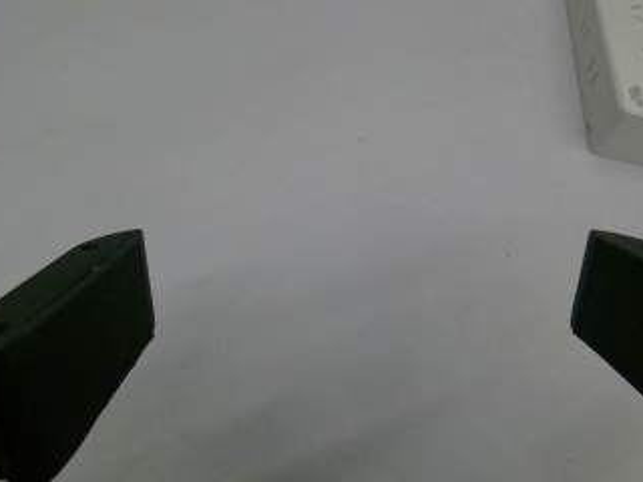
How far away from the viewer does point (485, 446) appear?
119 millimetres

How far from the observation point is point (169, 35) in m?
0.233

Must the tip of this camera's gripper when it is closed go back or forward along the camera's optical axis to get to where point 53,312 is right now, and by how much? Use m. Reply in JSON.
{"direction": "back", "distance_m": 0.050}

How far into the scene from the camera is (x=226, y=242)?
15.6cm

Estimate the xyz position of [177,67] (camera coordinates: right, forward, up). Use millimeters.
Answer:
(-71, 216, 86)

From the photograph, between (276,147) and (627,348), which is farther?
(276,147)

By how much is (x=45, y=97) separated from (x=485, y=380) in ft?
0.708

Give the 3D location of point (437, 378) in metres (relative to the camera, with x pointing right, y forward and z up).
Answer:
(0.035, 0.130, -0.041)

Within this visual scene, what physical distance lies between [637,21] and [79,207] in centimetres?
28.2

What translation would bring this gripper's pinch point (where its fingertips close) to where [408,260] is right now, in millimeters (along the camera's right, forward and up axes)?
(18, 43, 0)

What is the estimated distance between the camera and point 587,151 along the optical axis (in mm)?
195

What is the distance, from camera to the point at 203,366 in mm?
130

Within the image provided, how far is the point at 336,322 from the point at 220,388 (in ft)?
0.132

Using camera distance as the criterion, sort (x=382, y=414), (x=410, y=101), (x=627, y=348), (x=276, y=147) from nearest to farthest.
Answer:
(x=627, y=348) < (x=382, y=414) < (x=276, y=147) < (x=410, y=101)

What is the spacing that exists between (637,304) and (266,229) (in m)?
0.115

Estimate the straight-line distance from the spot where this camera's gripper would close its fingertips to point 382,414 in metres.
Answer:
0.045

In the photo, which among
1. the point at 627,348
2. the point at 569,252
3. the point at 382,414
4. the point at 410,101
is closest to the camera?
the point at 627,348

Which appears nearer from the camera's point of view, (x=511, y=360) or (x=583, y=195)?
(x=511, y=360)

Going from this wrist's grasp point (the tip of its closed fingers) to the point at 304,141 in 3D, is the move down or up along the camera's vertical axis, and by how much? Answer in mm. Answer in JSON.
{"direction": "up", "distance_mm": 50}

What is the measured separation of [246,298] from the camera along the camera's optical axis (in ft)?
0.472

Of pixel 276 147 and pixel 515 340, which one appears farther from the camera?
pixel 276 147

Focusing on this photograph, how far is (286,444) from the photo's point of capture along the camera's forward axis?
118 millimetres

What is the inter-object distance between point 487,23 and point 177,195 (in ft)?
0.710

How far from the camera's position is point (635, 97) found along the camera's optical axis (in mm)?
181

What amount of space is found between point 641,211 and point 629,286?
4.89 inches

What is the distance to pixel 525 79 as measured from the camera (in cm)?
22.8

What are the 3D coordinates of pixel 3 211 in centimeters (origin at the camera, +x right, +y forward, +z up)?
(-11.7, 16.1, 1.1)
